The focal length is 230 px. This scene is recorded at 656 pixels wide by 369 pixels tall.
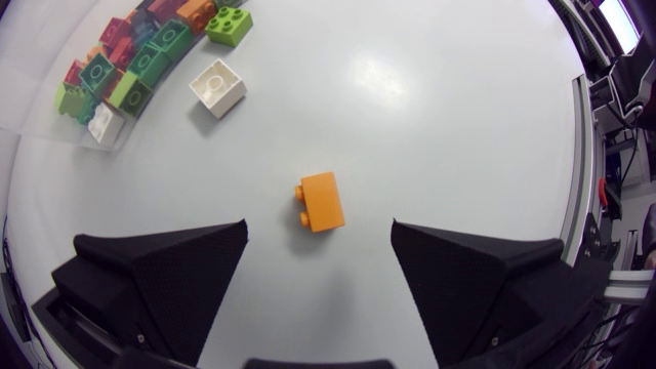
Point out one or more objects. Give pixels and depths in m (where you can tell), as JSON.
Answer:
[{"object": "orange brick", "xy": [320, 201], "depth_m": 0.129}, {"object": "container wall", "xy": [97, 138]}, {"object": "white brick", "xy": [218, 84], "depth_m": 0.152}]

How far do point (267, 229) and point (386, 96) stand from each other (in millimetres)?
135

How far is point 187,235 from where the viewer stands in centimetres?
6.5

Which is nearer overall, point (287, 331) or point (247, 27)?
point (287, 331)

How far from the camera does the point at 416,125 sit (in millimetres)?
170

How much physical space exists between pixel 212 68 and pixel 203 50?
0.051m

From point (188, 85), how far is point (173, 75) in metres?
0.025

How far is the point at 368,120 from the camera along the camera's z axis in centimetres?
17.0

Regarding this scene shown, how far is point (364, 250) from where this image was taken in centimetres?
15.3

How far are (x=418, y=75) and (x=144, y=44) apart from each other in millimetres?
231

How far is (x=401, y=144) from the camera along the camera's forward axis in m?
0.167

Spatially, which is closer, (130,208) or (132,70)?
(132,70)

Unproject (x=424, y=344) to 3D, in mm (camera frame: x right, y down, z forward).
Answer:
(90, 150, 138)

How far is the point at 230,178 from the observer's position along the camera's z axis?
0.160 meters

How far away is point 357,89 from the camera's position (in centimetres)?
17.4

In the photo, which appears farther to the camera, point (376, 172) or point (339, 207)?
point (376, 172)

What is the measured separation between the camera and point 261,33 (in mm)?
183

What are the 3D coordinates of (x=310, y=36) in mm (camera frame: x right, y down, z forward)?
(-7, -116, 183)
